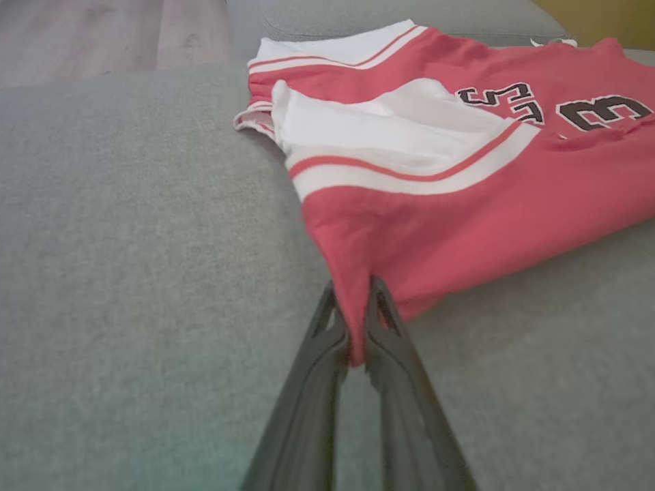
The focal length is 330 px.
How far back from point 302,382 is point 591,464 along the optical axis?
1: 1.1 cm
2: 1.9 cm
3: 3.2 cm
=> 3: 3.2 cm
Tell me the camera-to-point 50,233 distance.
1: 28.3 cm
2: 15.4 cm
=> 2: 15.4 cm
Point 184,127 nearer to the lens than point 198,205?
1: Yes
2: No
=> 2: No
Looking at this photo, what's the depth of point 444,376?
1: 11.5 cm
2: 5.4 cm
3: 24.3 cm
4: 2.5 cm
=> 1: 11.5 cm
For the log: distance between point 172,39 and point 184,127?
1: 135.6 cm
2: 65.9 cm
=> 1: 135.6 cm
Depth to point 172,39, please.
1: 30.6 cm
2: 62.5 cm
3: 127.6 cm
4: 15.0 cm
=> 3: 127.6 cm
